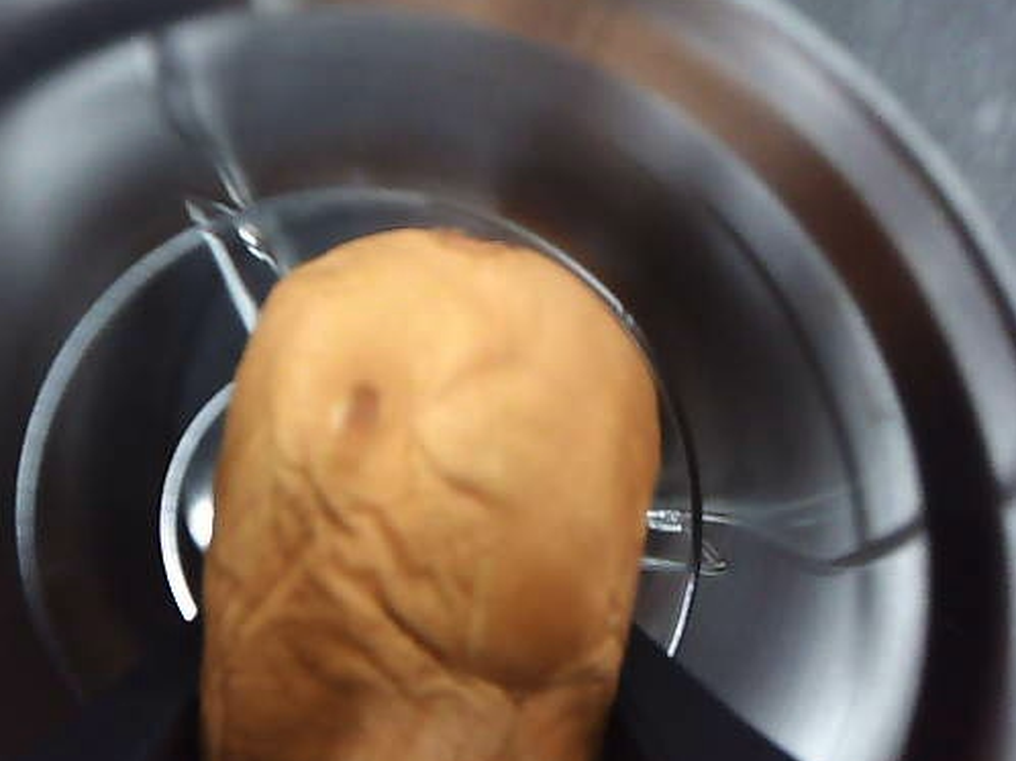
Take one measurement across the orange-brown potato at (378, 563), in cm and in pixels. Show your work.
True size ~ 4.4 cm
Opposite edges: (213, 539), (633, 602)
Size in pixels = sqrt((633 - 213)**2 + (602 - 539)**2) = 425 px
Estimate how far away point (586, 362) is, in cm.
9.3
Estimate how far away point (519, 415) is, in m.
0.09
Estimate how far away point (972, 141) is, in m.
0.22
